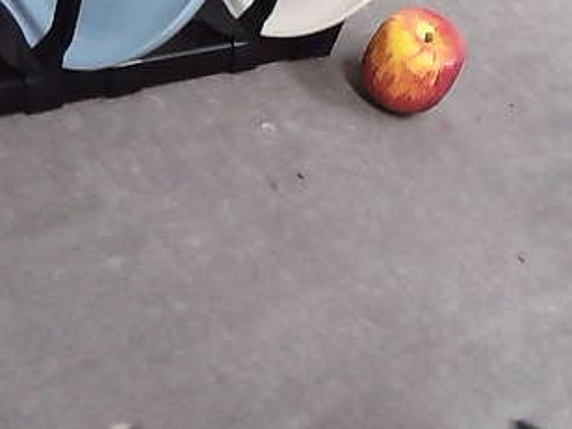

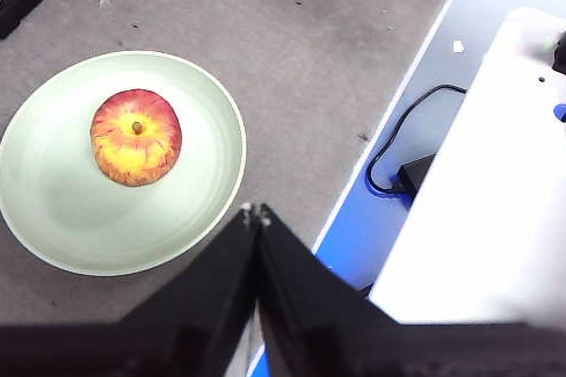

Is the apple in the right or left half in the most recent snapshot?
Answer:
left
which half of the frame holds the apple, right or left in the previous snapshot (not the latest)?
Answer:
right
